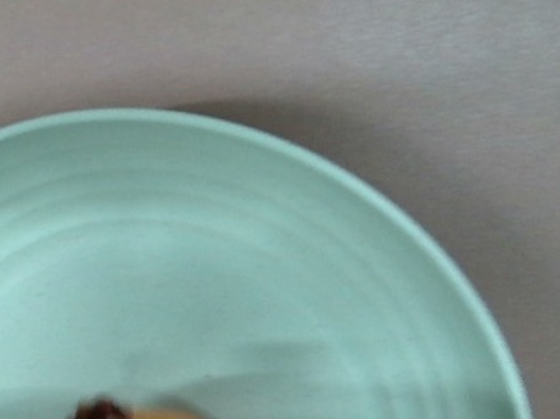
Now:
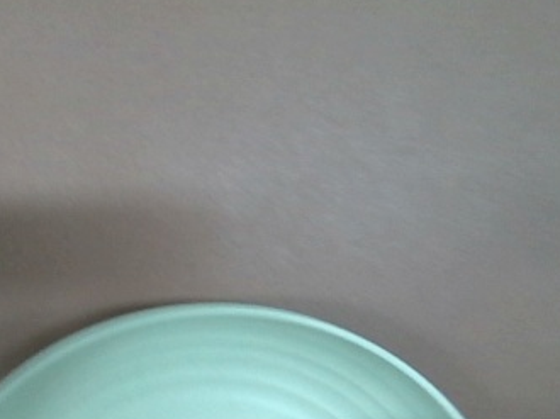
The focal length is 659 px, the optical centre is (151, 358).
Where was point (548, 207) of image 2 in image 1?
out of view
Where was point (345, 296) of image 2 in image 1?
[288, 88]
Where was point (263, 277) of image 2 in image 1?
[173, 75]
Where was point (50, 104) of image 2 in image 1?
out of view
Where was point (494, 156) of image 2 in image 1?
out of view
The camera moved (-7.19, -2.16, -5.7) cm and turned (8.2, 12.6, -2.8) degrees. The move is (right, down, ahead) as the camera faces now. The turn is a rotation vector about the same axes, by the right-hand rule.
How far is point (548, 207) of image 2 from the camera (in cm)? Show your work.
Same point in image 1: out of view, so can't triangulate
Depth ≈ 23.4 cm
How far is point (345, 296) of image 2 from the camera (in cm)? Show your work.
Same point in image 1: (288, 88)
Lens distortion: small
Corrected for the turn = (288, 88) rotated by (-8.2, -12.6, 2.8) degrees = (148, 201)
Parallax in x = 148 - 345 = -197 px
Pixels from centre = 148 - 151 = -3 px
Depth = (focal length · move right - pixels from centre · move ahead) / parallax = (659 · (-7.19) - (-3) · (-5.7)) / (-197) = (-4738.21 - 17.1) / (-197) = -4755.31 / (-197) = 24.1 cm
